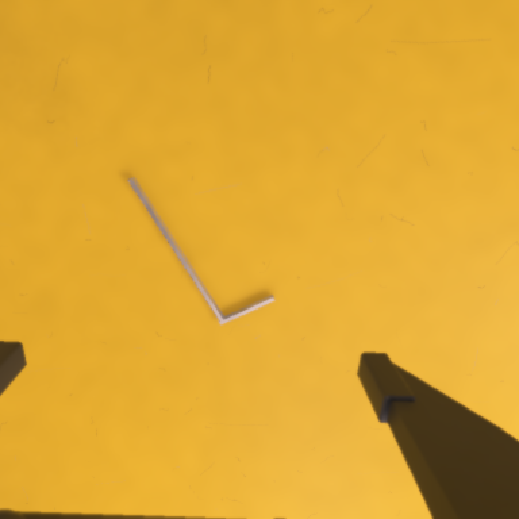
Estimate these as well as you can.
gripper advance to level with the hex key @ (187,262)	72 millimetres
point (371,85) depth along approach from the jaw tips	71 millimetres
the hex key @ (187,262) horizontal side vs hand	left
side offset from the fingertips to point (371,85)	63 millimetres right
sideways move to point (329,427)	66 millimetres right
